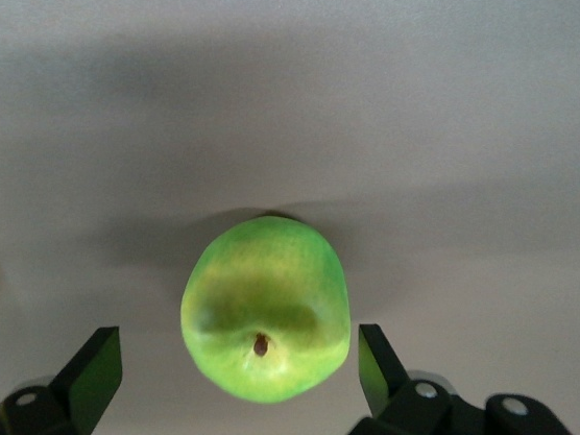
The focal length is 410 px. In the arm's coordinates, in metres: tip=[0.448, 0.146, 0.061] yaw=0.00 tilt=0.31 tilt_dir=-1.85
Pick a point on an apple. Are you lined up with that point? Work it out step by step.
Apple: pixel (264, 322)
Going straight down, the gripper lands at: (240, 329)
Error right in the picture ≈ 0.009 m
Error up in the picture ≈ 0.004 m
Picture right, in the arm's axes = (cos(yaw), sin(yaw)) = (cos(0.00), sin(0.00)) = (1.000, 0.000)
Picture up, in the arm's axes = (-sin(yaw), cos(yaw)) = (0.000, 1.000)
Move = error right × picture right + error up × picture up = 0.009 × (1.000, 0.000) + 0.004 × (0.000, 1.000) = (0.009, 0.004) m
Goal = tip + move = (0.448, 0.146) + (0.009, 0.004) = (0.457, 0.150) m
Length of the move = √(0.009² + 0.004²) = 0.010 m
Lined up (within 0.02 m)? 0.010 < 0.02, so yes
